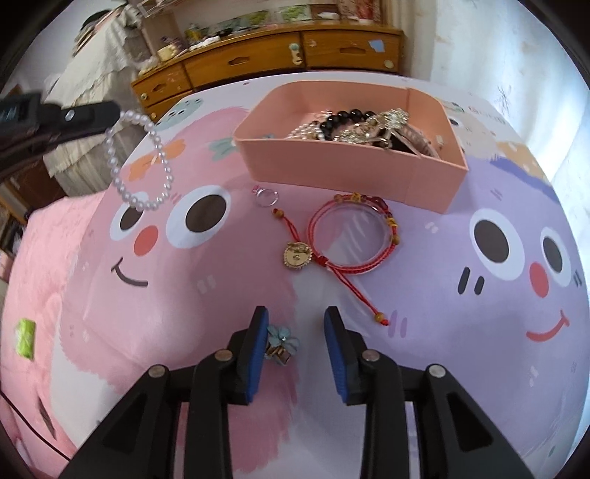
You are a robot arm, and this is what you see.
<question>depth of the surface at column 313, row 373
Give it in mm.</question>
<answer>approximately 117mm</answer>
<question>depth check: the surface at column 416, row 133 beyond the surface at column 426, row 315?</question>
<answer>yes</answer>
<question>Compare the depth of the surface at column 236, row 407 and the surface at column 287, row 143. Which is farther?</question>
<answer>the surface at column 287, row 143</answer>
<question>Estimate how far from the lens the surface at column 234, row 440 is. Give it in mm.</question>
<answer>approximately 101mm</answer>
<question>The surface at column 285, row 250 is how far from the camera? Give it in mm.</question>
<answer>approximately 151mm</answer>
